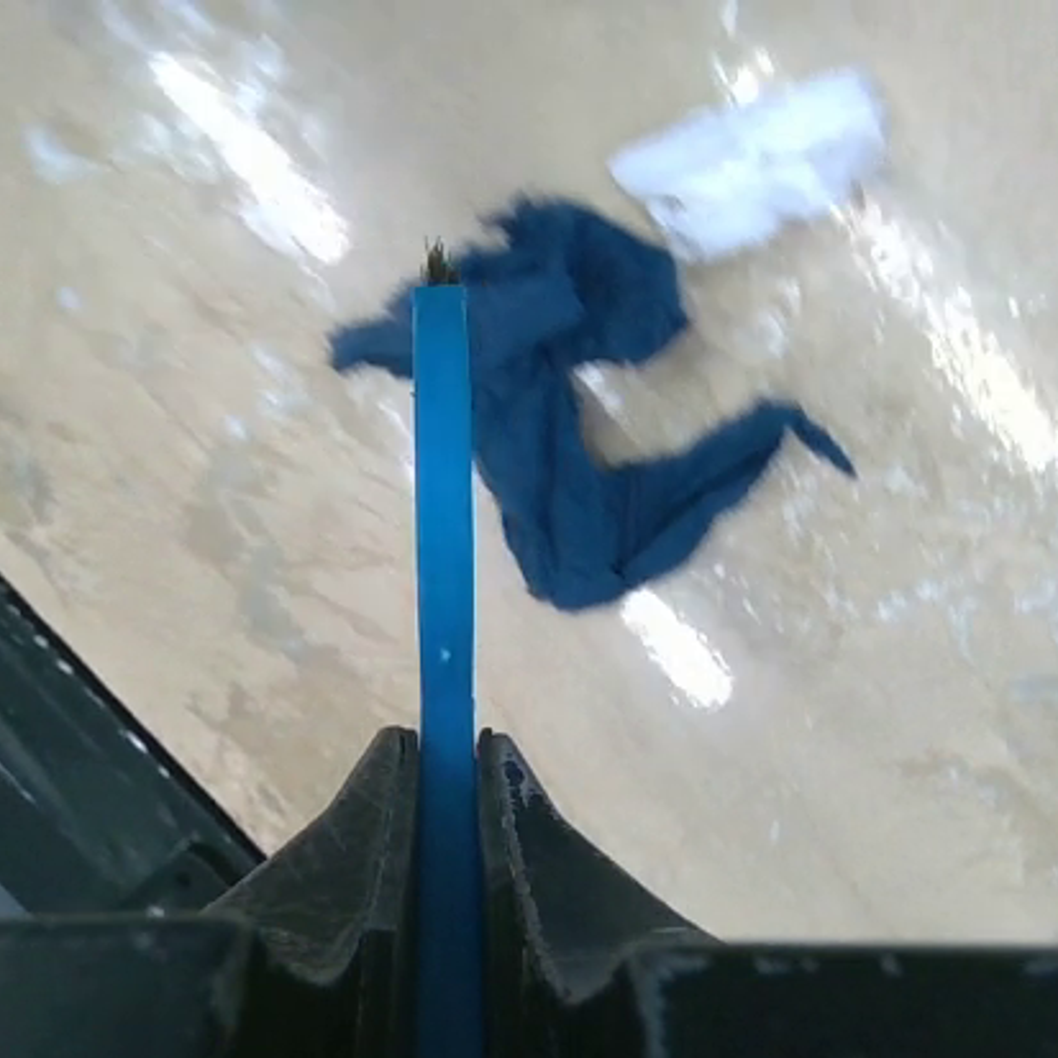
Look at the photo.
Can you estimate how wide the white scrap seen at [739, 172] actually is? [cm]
3.6 cm
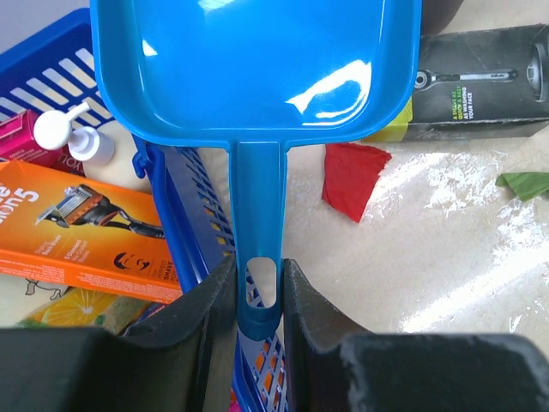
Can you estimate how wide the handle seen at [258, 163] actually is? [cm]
1.8 cm
